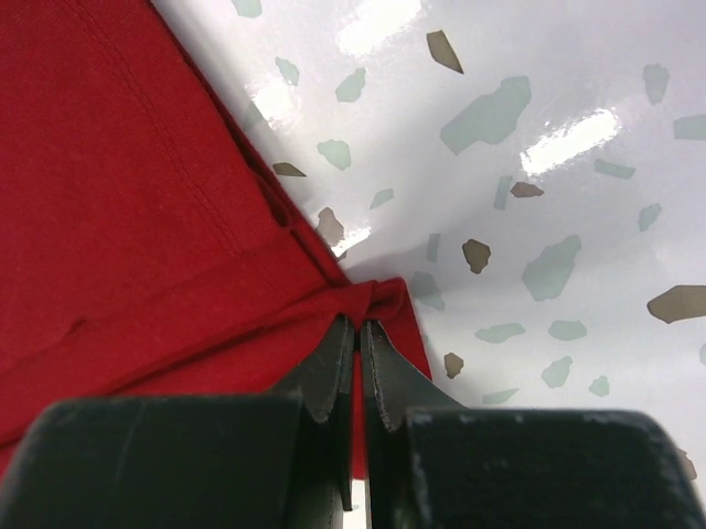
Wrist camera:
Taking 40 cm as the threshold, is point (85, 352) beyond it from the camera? Nope.
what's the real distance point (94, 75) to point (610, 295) Roughly 17.4 cm.
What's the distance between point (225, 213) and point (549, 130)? Roughly 10.0 cm.
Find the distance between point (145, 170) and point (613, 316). Roughly 16.1 cm.
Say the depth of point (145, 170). Roughly 14.2 cm.
